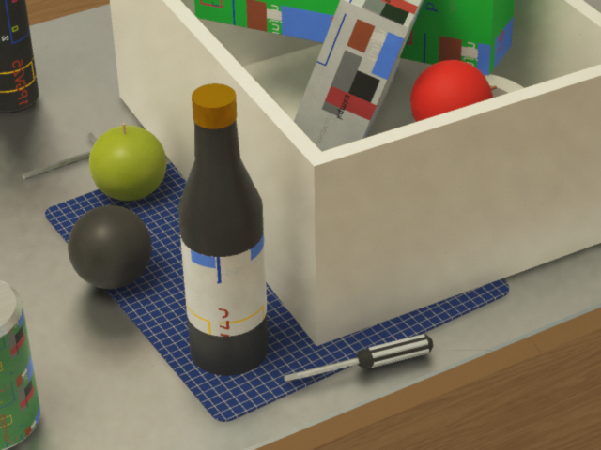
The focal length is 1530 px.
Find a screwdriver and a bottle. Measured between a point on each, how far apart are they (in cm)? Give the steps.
Screwdriver: pixel (376, 355), depth ≈ 114.4 cm
Bottle: pixel (223, 244), depth ≈ 107.1 cm
Gap across the image ≈ 13.9 cm
Depth gap = 114.4 − 107.1 = 7.3 cm
Straight-line distance = √(gap across the image² + depth gap²) = √(13.9² + 7.3²) = 15.7 cm
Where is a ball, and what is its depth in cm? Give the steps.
Position in the image: (109, 247)
Edge pixels: (80, 217), (138, 276)
Apparent span = √((138 − 80)² + (276 − 217)²) = 83 px
Actual span ≈ 6.5 cm
Depth = focal length × actual span ÷ apparent span = 1530 × 6.5 ÷ 83 = 119.8 cm
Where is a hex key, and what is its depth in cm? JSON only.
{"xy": [60, 163], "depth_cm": 136.6}
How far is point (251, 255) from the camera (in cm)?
108.9
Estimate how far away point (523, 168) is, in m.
1.17
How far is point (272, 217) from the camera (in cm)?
117.5
